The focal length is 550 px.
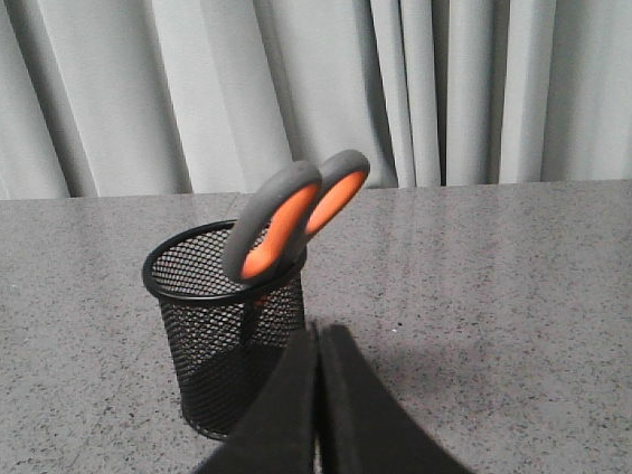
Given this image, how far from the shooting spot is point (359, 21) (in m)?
0.572

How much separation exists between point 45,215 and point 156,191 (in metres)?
0.122

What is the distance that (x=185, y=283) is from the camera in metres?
0.331

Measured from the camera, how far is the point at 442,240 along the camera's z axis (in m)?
0.493

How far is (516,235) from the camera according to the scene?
48.9 cm

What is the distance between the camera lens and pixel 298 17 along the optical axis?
58.2cm

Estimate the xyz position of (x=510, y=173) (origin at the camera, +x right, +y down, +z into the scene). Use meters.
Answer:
(0.218, -0.071, 0.612)

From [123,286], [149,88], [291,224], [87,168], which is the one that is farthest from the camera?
[87,168]

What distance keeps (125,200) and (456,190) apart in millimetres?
375

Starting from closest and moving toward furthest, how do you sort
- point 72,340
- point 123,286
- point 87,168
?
point 72,340
point 123,286
point 87,168

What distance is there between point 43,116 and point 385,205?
1.371 feet

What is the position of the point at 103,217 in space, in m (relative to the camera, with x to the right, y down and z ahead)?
(-0.231, -0.021, 0.601)

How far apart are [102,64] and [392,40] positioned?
31.2 centimetres

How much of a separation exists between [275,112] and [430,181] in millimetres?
192

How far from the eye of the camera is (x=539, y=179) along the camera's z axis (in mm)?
629

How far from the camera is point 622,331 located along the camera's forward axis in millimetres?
360

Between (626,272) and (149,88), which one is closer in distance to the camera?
(626,272)

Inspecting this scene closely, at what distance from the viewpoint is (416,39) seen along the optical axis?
1.807 feet

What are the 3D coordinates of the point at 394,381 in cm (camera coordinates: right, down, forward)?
(4.8, 8.8, 33.8)

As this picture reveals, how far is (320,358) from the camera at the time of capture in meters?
0.097

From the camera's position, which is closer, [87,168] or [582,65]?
[582,65]

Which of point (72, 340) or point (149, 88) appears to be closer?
point (72, 340)

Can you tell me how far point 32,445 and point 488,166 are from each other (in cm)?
51.5
